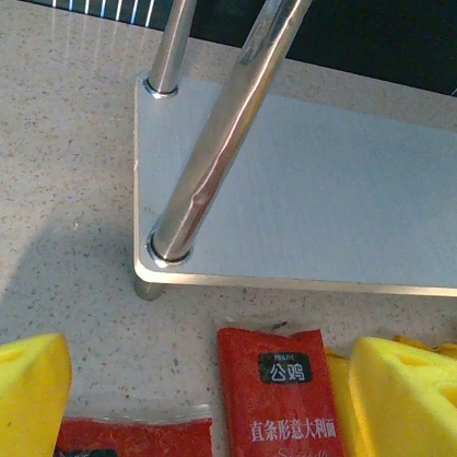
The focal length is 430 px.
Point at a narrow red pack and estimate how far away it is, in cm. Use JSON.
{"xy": [279, 397], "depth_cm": 28.3}
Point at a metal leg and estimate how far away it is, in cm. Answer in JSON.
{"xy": [271, 36], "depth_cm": 14.9}
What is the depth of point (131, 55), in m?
0.488
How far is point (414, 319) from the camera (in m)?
0.395
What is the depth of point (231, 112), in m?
0.178
